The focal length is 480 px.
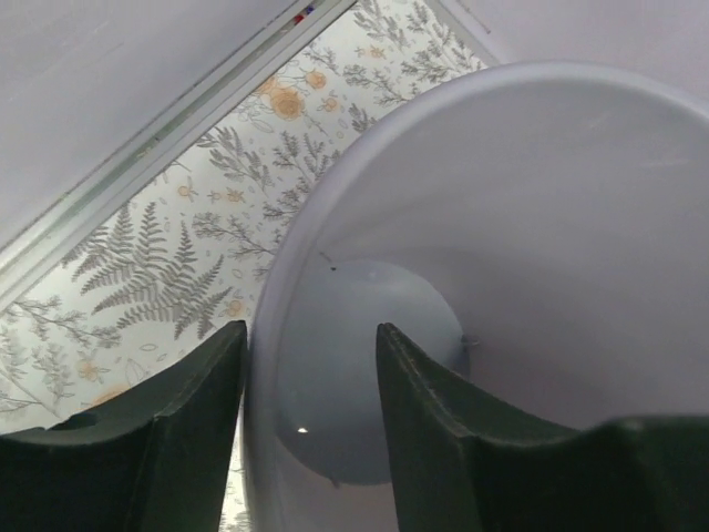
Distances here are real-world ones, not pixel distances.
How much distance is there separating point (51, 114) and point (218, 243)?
151mm

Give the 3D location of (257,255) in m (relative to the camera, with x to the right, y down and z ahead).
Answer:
(-0.083, -0.009, 0.402)

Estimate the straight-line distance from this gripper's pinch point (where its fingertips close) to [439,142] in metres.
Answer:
0.09

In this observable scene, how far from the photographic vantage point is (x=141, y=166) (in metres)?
0.39

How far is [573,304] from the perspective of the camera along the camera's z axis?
0.31m

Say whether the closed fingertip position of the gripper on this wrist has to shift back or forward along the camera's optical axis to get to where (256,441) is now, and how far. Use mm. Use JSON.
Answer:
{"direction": "back", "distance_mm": 26}

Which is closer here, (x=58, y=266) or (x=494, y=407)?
(x=494, y=407)

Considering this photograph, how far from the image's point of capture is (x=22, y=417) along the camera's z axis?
0.33m

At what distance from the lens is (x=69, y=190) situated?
385 millimetres

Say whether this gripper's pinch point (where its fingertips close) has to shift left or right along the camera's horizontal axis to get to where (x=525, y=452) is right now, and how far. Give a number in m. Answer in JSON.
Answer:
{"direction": "right", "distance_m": 0.029}

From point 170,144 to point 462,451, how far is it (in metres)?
0.40

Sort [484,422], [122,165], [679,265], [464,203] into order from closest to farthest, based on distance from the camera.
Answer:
[484,422] → [679,265] → [464,203] → [122,165]

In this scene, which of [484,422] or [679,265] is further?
[679,265]

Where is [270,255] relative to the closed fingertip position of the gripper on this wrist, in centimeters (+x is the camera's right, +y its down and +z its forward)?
(-5.9, -2.9, 25.7)

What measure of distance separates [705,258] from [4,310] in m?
0.44

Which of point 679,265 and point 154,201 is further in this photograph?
point 154,201

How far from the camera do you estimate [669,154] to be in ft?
0.68

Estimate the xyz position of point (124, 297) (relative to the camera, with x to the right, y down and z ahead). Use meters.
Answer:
(-0.184, 0.025, 0.366)

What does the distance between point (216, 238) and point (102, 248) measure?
91 millimetres

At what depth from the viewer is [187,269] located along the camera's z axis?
0.38 m

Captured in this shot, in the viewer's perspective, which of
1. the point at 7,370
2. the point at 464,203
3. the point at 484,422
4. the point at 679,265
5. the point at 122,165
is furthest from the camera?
the point at 122,165

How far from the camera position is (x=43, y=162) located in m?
0.34

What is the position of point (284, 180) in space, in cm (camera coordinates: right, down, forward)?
(-6.3, -7.6, 41.9)

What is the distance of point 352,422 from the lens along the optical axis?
0.40 meters

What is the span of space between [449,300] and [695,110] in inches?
10.33

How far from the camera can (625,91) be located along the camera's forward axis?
0.18 m

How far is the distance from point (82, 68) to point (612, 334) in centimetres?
37.0
